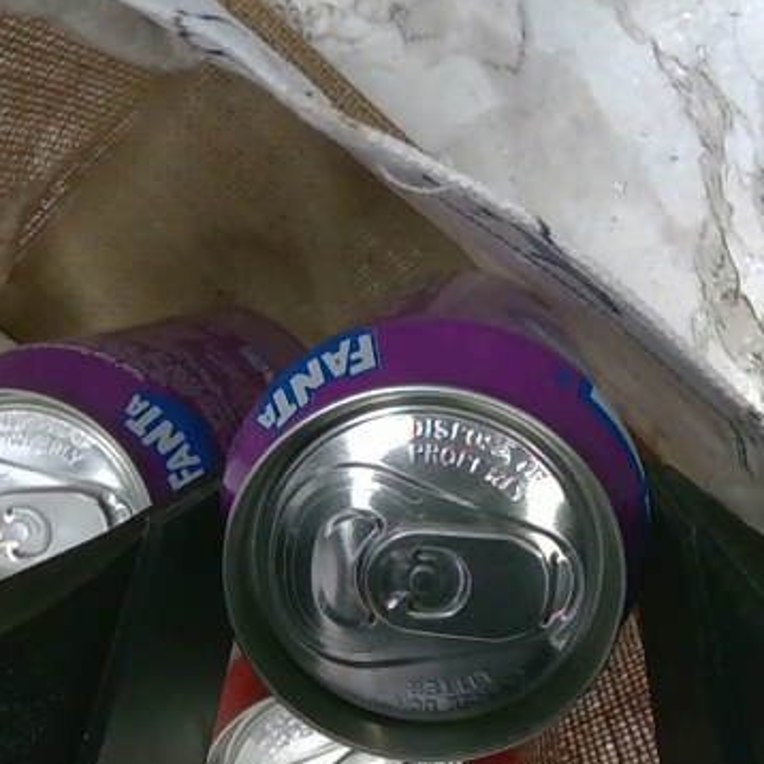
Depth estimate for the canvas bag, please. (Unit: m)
0.225m
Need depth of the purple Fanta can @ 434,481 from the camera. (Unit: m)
0.113m
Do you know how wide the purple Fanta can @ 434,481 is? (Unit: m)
0.062m
